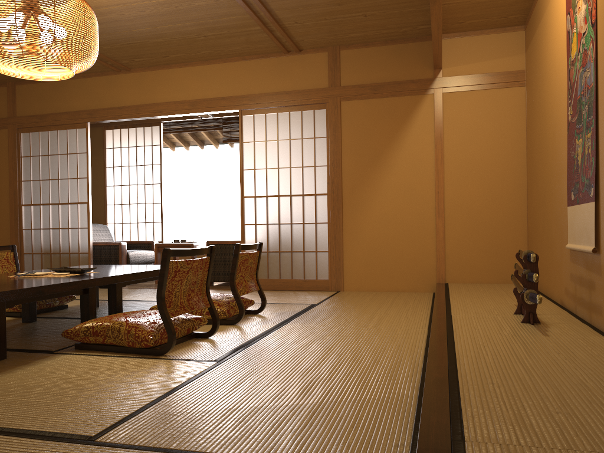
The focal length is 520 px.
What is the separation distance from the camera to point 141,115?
591cm

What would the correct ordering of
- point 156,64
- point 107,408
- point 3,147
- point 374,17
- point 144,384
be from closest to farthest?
point 107,408, point 144,384, point 374,17, point 156,64, point 3,147

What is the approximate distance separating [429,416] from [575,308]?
6.99 feet

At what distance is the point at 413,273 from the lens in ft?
16.9

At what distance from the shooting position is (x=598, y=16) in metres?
2.62

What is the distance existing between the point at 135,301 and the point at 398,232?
260cm

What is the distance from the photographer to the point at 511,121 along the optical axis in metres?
4.91

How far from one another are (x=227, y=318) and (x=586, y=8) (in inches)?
110

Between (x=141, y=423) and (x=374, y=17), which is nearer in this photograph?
(x=141, y=423)

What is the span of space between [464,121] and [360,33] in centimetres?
130

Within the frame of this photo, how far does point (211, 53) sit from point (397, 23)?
6.42ft

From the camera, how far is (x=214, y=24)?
4721 millimetres

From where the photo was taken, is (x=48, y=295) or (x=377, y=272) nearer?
(x=48, y=295)

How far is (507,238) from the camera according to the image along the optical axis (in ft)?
16.2

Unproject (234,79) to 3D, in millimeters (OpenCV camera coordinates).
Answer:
(-726, -1695, 5623)

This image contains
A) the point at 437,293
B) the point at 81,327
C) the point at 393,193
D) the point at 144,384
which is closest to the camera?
the point at 144,384

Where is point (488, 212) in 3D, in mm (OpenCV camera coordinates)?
(1770, -231, 4974)

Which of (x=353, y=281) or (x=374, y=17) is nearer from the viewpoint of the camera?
(x=374, y=17)

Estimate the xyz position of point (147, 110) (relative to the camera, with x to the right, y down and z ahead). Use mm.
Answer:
(-1735, -1428, 5882)

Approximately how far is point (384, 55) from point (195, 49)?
1.92 metres

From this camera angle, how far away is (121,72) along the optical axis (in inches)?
235

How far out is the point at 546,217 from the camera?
3996mm

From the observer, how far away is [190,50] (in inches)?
212
